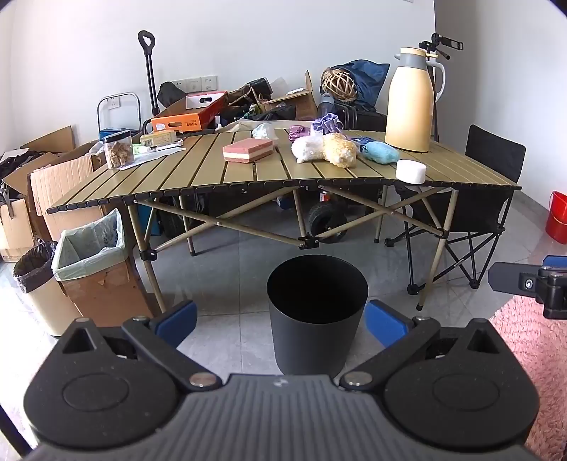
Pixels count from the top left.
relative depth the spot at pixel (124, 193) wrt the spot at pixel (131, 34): -56 centimeters
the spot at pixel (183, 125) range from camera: 92 centimeters
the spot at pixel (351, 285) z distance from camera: 62 centimeters
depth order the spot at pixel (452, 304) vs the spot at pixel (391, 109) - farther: The spot at pixel (452, 304)
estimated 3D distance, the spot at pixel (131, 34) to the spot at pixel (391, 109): 147 centimeters
